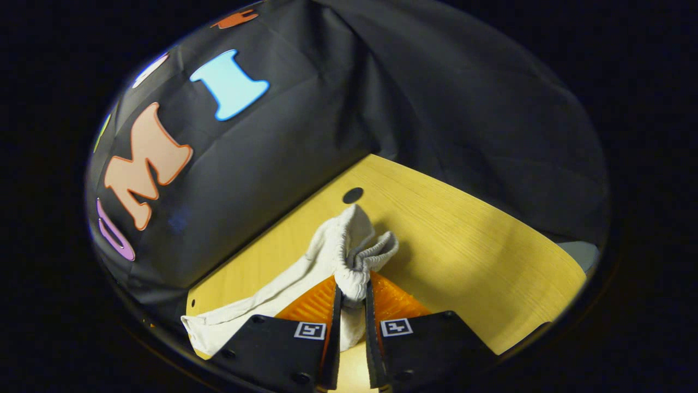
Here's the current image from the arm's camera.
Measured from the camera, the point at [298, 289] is 0.215 meters away.
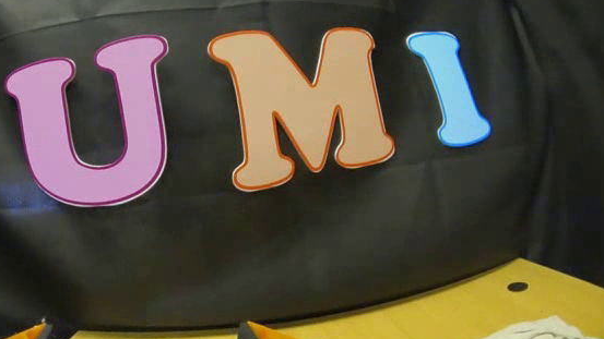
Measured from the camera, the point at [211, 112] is 0.541 meters away.
